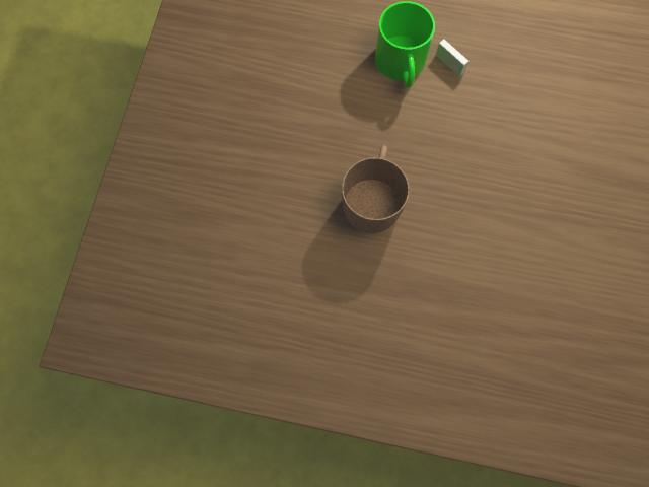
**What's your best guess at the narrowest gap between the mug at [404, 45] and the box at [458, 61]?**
around 1.6cm

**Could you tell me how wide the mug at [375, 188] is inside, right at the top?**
around 9.2cm

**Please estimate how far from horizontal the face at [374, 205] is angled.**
around 0°

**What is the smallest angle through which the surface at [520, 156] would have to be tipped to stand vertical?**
around 90°

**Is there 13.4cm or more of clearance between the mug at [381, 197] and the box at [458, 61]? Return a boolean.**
true

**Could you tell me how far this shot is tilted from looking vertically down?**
around 16°

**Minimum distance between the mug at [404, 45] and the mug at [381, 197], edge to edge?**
around 11.2cm

